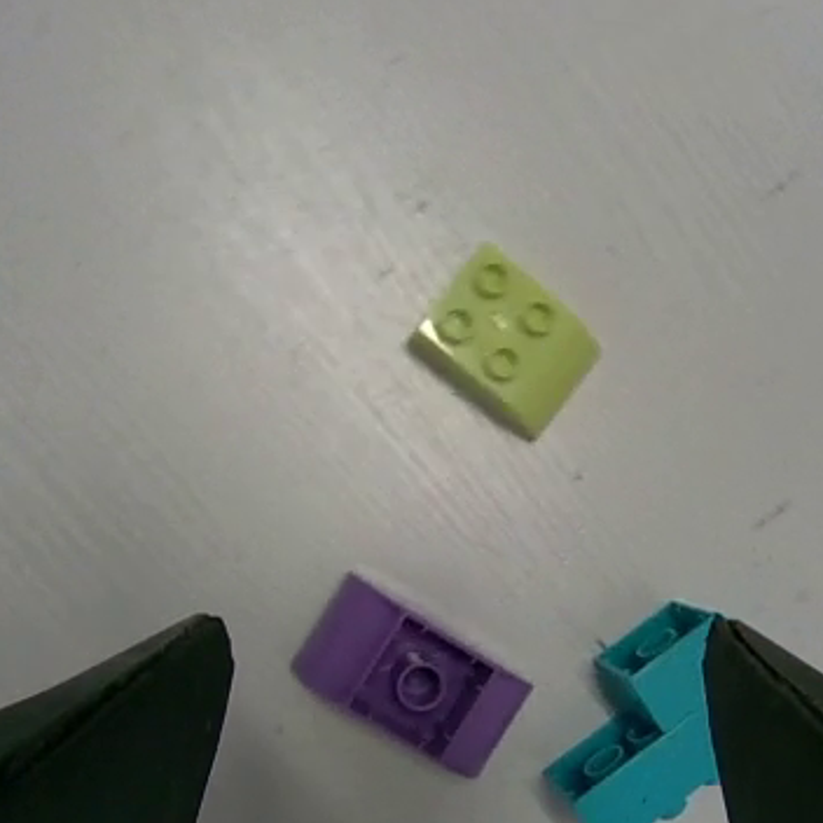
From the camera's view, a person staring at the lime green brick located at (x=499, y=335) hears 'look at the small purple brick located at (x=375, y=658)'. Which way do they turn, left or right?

left

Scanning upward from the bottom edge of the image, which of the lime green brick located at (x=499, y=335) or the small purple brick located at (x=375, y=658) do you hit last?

the lime green brick

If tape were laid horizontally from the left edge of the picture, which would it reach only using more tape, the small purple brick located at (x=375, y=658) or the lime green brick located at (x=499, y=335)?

the lime green brick

